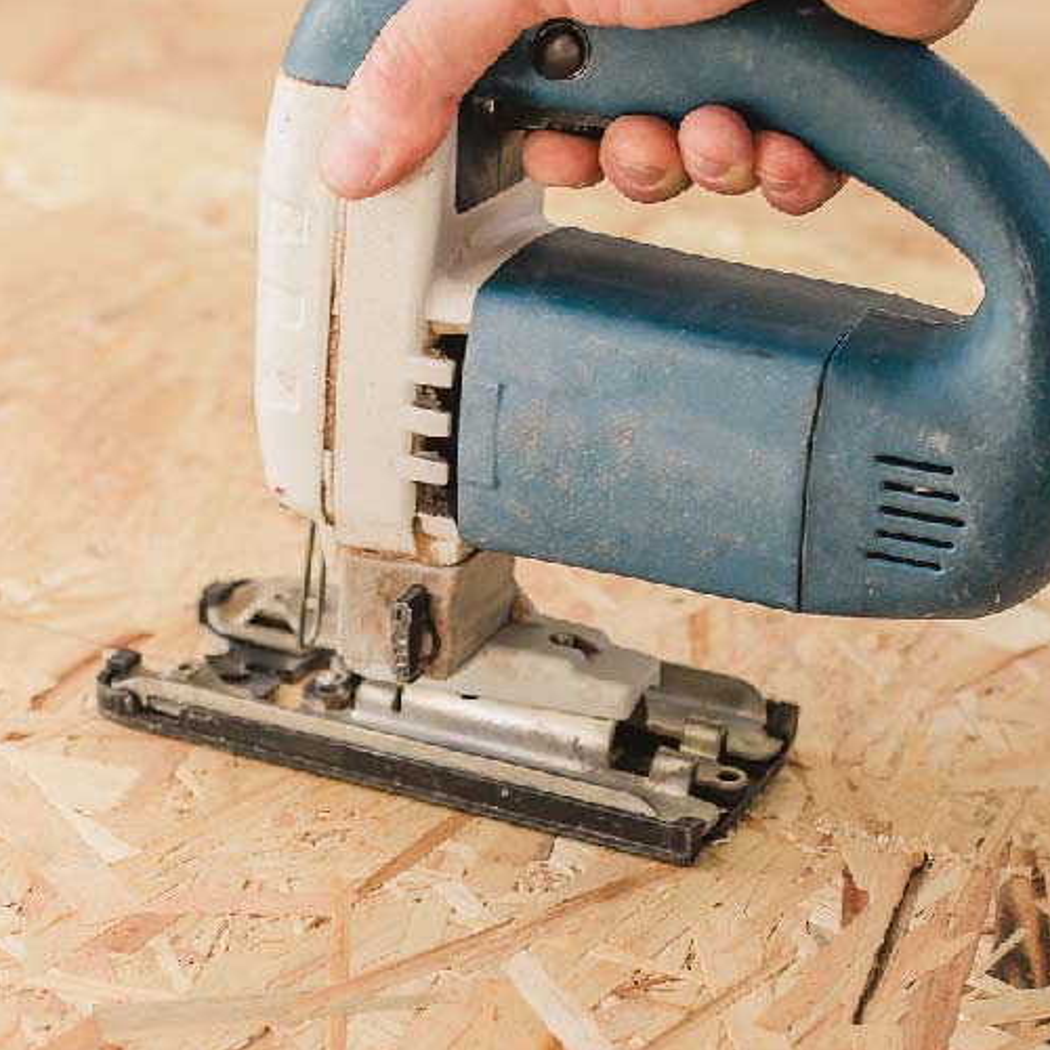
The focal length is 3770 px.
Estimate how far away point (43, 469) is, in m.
1.074
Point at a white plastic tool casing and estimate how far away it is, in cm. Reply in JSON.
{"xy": [366, 330], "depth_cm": 87.0}
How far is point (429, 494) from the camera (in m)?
0.891
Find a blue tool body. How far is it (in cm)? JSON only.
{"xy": [763, 353], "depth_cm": 84.1}
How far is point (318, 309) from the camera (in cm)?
87.2
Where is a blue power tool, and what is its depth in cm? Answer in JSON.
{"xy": [645, 423], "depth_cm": 85.2}
